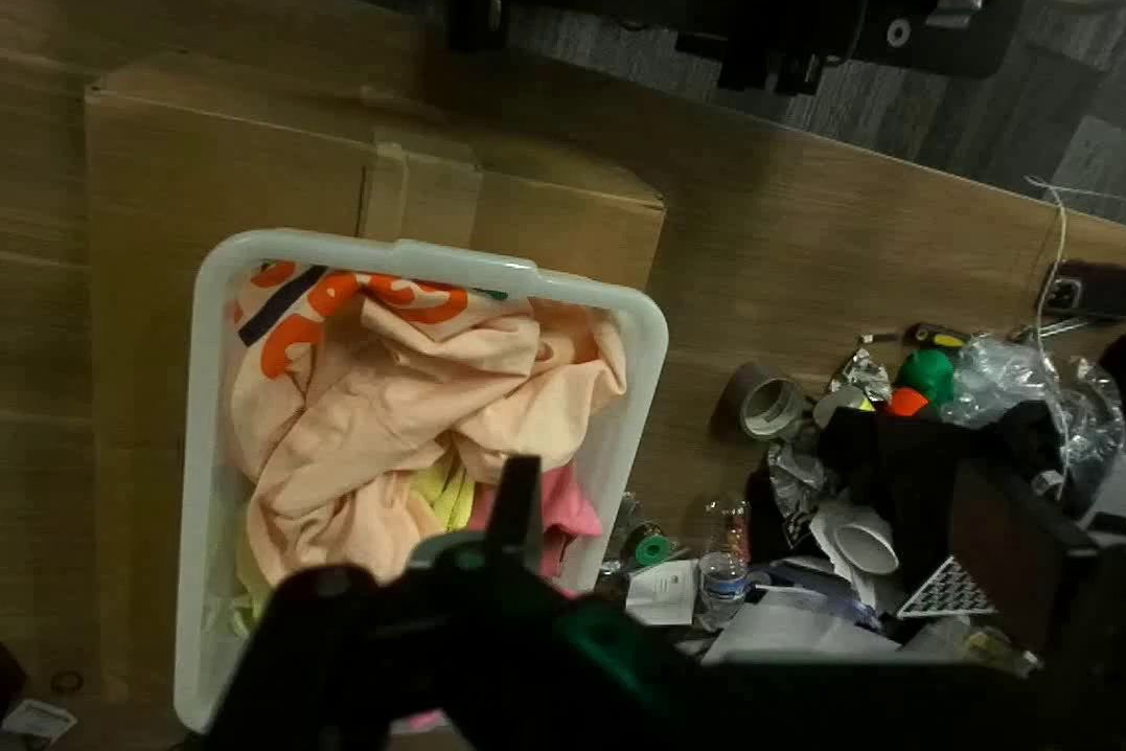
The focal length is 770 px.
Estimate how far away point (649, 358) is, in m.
0.49
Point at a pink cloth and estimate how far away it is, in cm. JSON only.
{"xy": [572, 522], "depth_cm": 51.4}
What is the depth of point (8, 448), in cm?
74.7
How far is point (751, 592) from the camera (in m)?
1.08
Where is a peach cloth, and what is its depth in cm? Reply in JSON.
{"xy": [441, 367], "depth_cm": 46.5}
